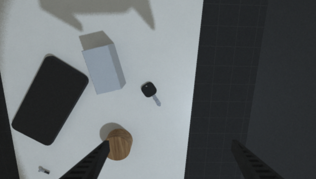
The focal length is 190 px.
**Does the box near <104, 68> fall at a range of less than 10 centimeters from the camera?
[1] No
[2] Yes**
1

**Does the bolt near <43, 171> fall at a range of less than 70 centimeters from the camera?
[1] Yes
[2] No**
1

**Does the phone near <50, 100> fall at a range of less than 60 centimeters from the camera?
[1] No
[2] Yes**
2

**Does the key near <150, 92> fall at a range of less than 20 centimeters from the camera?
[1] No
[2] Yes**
1

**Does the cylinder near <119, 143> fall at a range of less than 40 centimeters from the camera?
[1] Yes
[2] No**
1

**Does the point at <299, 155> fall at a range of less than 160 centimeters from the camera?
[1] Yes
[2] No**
1

